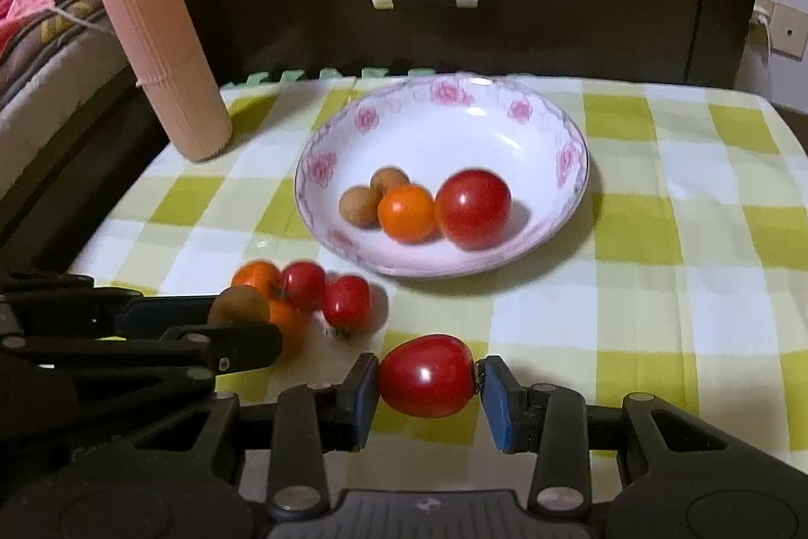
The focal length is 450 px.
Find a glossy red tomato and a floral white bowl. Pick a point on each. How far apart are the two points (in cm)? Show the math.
Glossy red tomato: at (427, 375), depth ≈ 13.0 cm
Floral white bowl: at (569, 199), depth ≈ 23.8 cm
Difference in the image plane ≈ 10.3 cm
Depth difference = 23.8 - 13.0 = 10.8 cm
Total distance = √(difference in the image plane² + depth difference²) = √(10.3² + 10.8²) = 14.9 cm
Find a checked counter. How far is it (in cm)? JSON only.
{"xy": [695, 277], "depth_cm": 22.7}
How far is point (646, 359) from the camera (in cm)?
20.7
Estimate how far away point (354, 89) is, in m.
0.383
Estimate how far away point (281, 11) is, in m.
0.369
